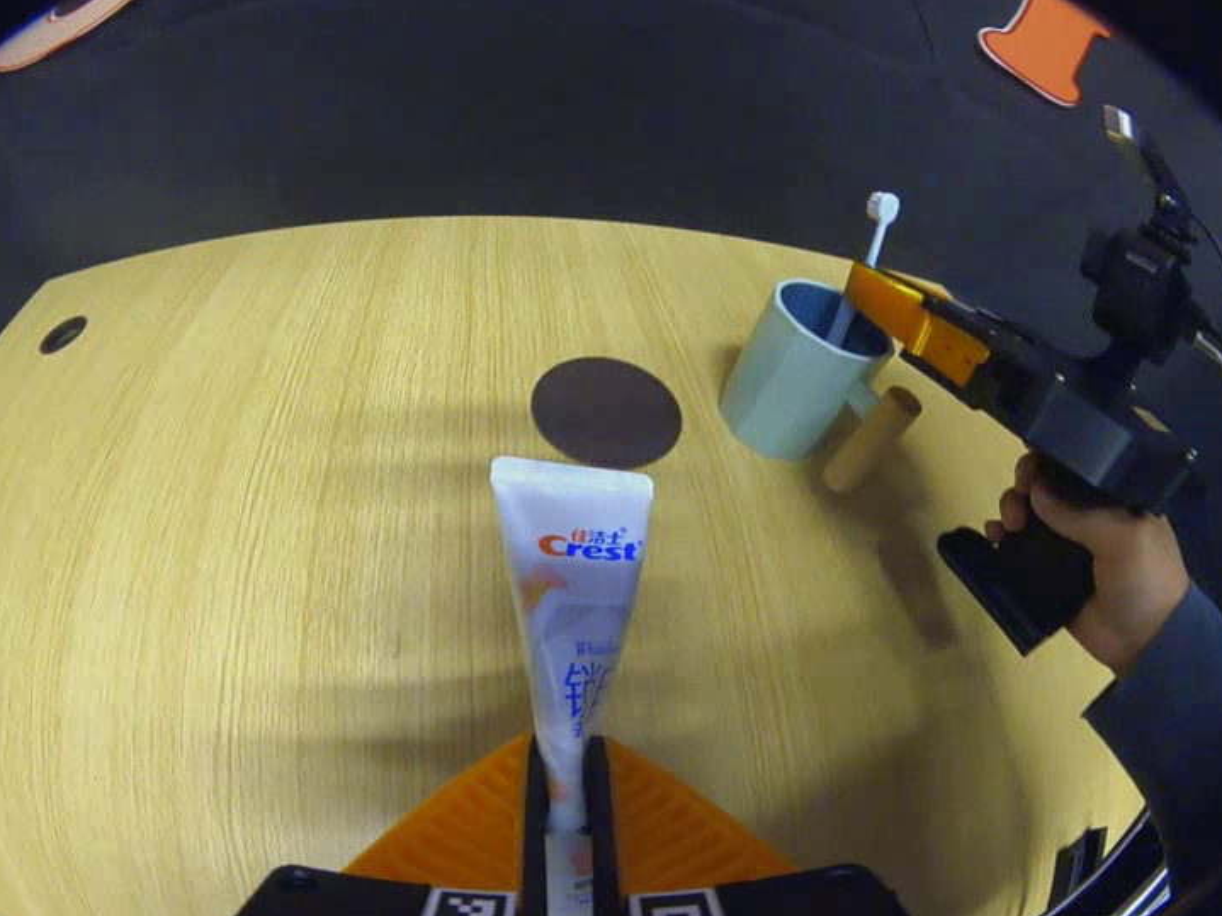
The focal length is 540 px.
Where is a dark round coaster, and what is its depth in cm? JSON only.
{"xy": [605, 412], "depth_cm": 34.5}
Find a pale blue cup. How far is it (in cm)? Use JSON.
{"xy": [791, 381], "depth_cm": 30.1}
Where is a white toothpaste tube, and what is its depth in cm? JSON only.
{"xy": [573, 568], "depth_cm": 11.7}
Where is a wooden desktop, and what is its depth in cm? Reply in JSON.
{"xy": [211, 568], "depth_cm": 25.0}
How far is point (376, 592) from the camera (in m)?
0.26
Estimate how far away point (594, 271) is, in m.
0.44
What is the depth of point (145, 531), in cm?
25.4
